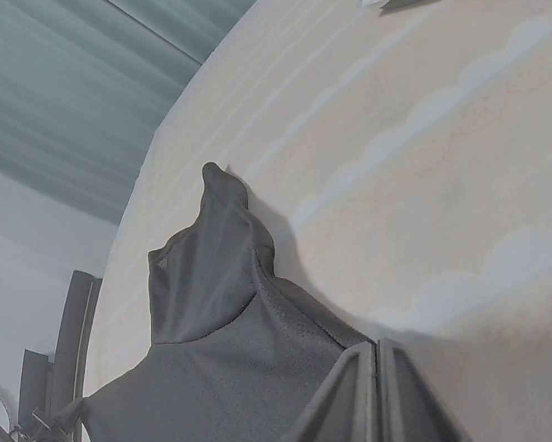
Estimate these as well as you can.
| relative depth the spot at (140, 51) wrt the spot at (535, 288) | 48.1 inches |
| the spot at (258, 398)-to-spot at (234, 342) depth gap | 1.1 inches |
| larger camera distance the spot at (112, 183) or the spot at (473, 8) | The spot at (112, 183) |
